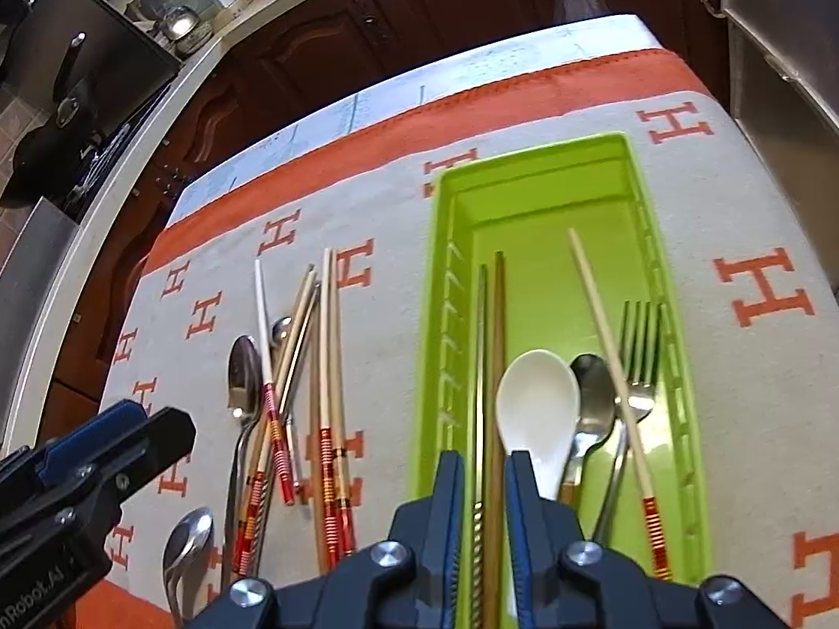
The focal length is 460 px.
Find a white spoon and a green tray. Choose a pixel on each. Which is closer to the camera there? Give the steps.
White spoon: at (537, 391), depth ≈ 22.2 cm
Green tray: at (516, 205), depth ≈ 28.2 cm
Compare the depths: 22.2 < 28.2
Closer: white spoon
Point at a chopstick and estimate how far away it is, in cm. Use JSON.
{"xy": [499, 324], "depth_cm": 25.4}
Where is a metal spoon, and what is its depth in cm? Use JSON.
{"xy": [187, 543], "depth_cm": 24.9}
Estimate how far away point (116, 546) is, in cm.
30.0
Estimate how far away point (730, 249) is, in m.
0.229
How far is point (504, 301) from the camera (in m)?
0.263
